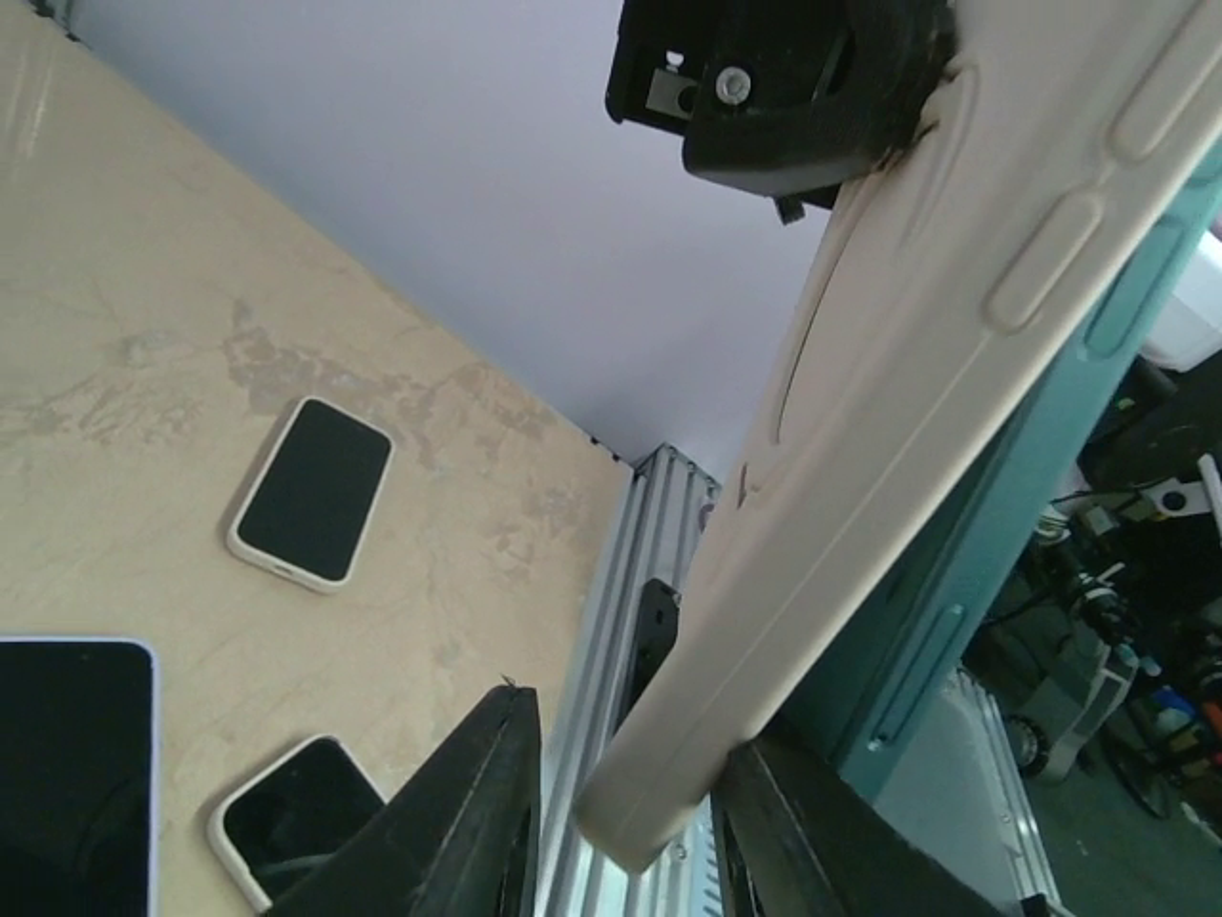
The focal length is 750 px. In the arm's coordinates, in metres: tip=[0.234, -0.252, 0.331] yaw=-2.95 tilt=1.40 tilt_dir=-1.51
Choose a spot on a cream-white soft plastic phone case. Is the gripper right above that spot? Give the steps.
Cream-white soft plastic phone case: pixel (1075, 113)
Going straight down, the gripper lands at: (623, 725)
Gap right in the image: about -0.015 m, ignoring height (the point only appears right of the landing spot because of the viewpoint)
Gap up in the image: about 0.005 m
Image right, in the arm's axes = (cos(yaw), sin(yaw)) = (cos(-2.95), sin(-2.95)) = (-0.982, -0.190)
Image up, in the arm's axes = (-sin(yaw), cos(yaw)) = (0.190, -0.982)
Move = gap right * image right + gap up * image up = -0.015 * (-0.982, -0.190) + 0.005 * (0.190, -0.982) = (0.016, -0.002) m
New position = tip + move = (0.234, -0.252) + (0.016, -0.002) = (0.250, -0.254) m
Length of the move = sqrt(0.016^2 + (-0.002)^2) = 0.016 m
Lined up (within 0.02 m)? 0.016 < 0.02, so yes
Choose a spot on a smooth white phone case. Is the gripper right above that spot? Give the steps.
Smooth white phone case: pixel (249, 553)
Going straight down, the gripper lands at: (623, 725)
Gap right in the image: about -0.043 m
Gap up in the image: about 0.252 m
Image right, in the arm's axes = (cos(yaw), sin(yaw)) = (cos(-2.95), sin(-2.95)) = (-0.982, -0.190)
Image up, in the arm's axes = (-sin(yaw), cos(yaw)) = (0.190, -0.982)
Move = gap right * image right + gap up * image up = -0.043 * (-0.982, -0.190) + 0.252 * (0.190, -0.982) = (0.090, -0.239) m
New position = tip + move = (0.234, -0.252) + (0.090, -0.239) = (0.324, -0.491) m
Length of the move = sqrt(0.090^2 + (-0.239)^2) = 0.255 m
Lined up (within 0.02 m)? 0.255 >= 0.02, so no
